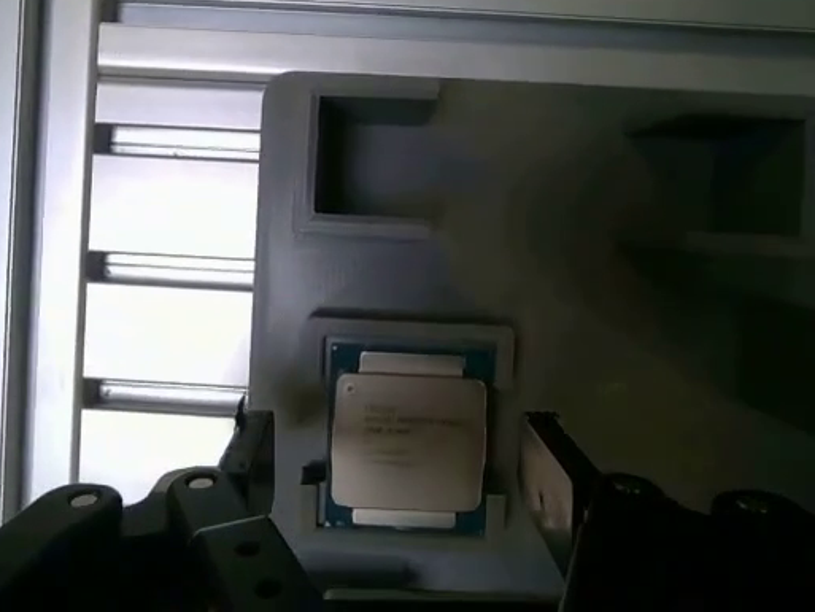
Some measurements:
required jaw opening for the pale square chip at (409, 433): 4.2 cm
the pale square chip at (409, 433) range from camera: 17.3 cm
